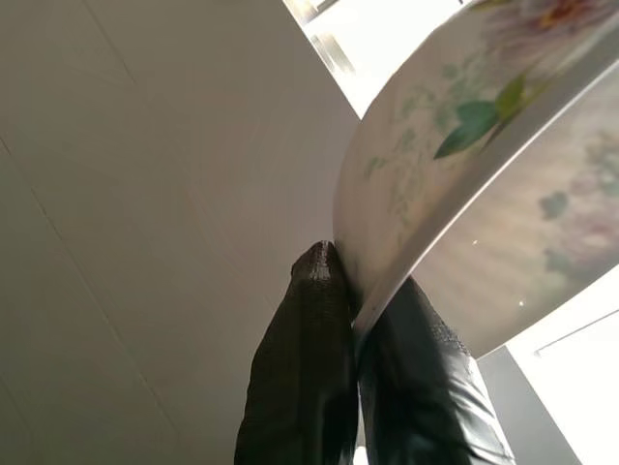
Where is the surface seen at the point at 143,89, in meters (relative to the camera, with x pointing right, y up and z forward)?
(-0.258, 0.215, 0.609)

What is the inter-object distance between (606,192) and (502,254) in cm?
4.3

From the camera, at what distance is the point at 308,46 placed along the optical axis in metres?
0.54

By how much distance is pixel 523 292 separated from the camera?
16.8 cm

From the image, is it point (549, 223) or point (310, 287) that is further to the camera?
point (549, 223)

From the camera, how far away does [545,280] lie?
166mm

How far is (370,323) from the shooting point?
0.07 metres

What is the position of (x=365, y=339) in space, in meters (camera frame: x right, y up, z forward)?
(0.010, -0.020, 0.068)

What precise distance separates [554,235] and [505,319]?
0.140ft

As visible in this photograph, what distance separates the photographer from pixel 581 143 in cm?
14.2

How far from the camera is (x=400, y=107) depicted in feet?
0.25

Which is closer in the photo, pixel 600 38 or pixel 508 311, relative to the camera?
pixel 600 38

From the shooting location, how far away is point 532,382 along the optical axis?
0.51 m

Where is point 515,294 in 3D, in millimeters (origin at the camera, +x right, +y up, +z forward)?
(89, -29, 169)

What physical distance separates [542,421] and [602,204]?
0.48 meters

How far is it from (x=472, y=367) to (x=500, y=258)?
11.2 centimetres

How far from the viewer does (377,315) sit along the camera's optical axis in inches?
2.62

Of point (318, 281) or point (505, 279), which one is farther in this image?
point (505, 279)

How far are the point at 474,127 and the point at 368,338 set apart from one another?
3.9 centimetres

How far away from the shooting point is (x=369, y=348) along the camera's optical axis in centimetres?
6.7
